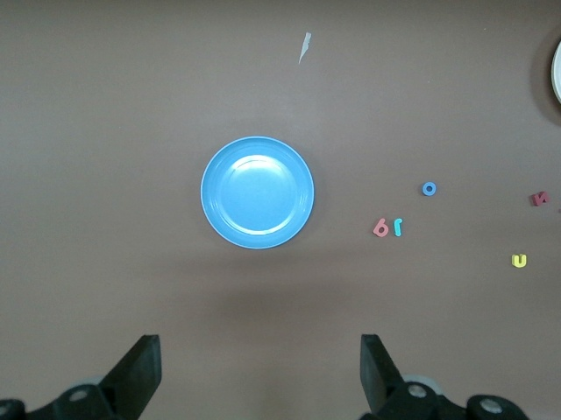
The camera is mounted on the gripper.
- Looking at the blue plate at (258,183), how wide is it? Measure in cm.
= 19.6
